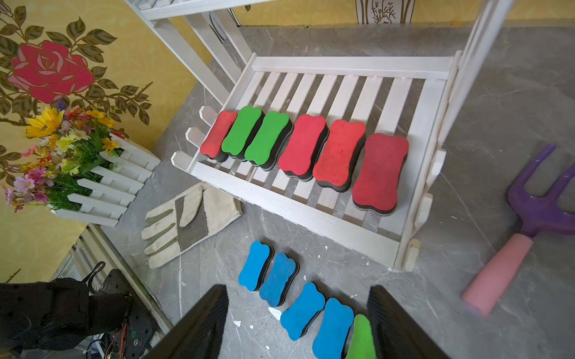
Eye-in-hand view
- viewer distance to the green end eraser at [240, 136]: 0.269 m
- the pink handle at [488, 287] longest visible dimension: 0.101 m
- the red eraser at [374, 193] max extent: 0.071 m
